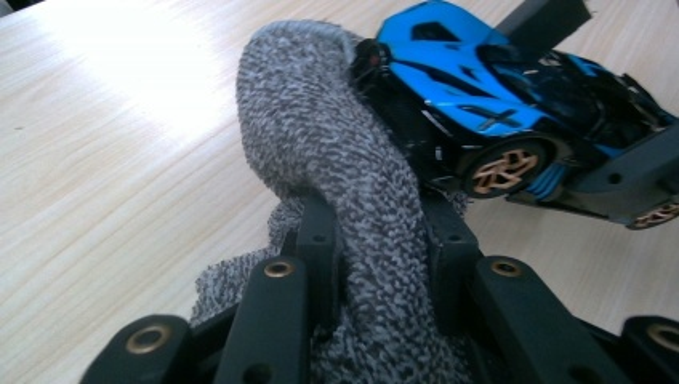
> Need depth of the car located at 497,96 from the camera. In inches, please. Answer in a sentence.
The car located at 497,96 is at a depth of 3.4 inches.
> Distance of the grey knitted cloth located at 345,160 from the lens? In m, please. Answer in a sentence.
From where the picture was taken, the grey knitted cloth located at 345,160 is about 0.077 metres away.
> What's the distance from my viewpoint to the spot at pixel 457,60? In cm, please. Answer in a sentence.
The z-distance from the camera to the spot at pixel 457,60 is 9.6 centimetres.
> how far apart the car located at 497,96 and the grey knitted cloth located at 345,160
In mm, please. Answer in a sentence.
Taking depth into account, the car located at 497,96 and the grey knitted cloth located at 345,160 are 42 millimetres apart.
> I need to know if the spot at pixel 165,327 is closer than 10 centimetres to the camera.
yes
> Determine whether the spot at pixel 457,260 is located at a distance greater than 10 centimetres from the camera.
no
